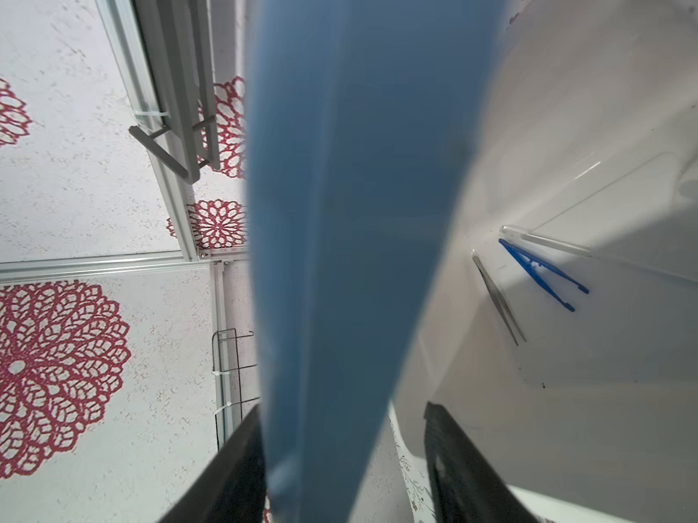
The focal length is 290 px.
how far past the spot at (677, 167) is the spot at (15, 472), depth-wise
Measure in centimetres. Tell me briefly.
31.1cm more distance.
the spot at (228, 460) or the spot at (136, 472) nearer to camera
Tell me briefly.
The nearer one is the spot at (228, 460).
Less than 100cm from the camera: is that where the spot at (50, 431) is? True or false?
true
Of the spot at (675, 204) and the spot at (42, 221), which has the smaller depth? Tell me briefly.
The closer one is the spot at (675, 204).
